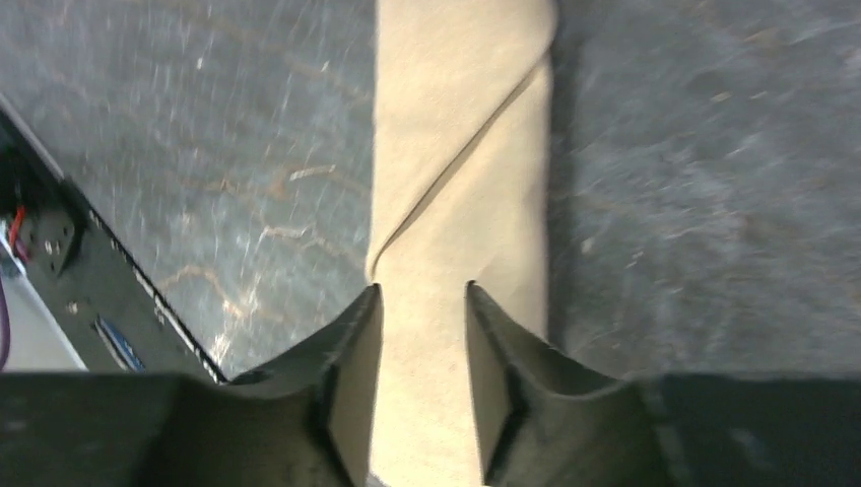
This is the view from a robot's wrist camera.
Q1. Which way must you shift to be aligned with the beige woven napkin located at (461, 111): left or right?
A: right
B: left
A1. A

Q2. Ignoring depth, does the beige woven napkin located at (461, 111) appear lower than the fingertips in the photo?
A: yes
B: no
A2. B

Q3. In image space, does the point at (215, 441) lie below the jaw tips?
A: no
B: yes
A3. B

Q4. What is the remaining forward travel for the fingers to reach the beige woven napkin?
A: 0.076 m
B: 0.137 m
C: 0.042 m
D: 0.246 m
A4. A

